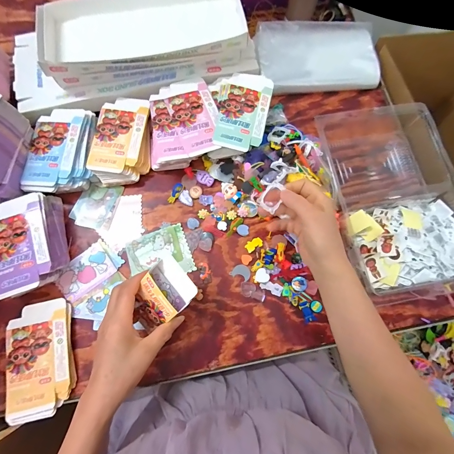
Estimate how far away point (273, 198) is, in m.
0.37
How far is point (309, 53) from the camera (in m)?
0.52
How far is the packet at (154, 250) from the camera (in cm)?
43.4
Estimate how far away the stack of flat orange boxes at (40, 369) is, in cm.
38.1
